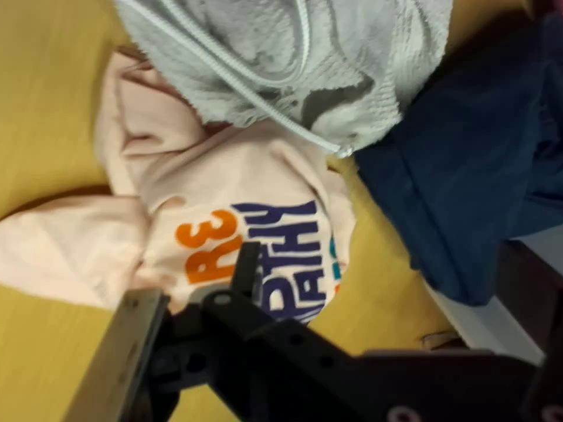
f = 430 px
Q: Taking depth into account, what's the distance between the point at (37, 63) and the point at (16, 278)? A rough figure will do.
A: 15 cm
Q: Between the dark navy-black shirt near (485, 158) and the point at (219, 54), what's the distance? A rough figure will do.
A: 19 cm
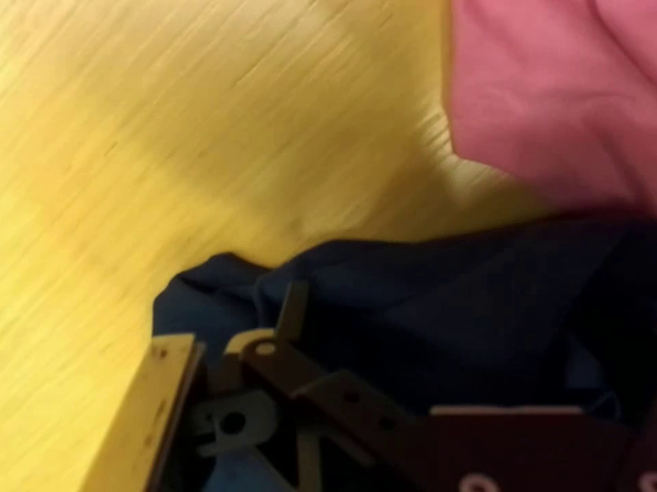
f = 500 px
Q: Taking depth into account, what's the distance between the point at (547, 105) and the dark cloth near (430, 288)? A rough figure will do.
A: 7 cm
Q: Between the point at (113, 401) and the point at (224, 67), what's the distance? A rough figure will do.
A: 13 cm
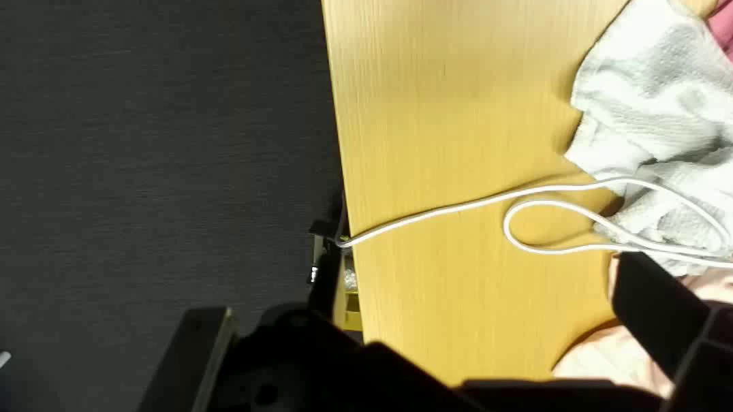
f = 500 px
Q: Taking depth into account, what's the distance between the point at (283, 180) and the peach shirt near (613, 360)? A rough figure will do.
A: 96 cm
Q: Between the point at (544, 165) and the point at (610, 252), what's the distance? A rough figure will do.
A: 13 cm
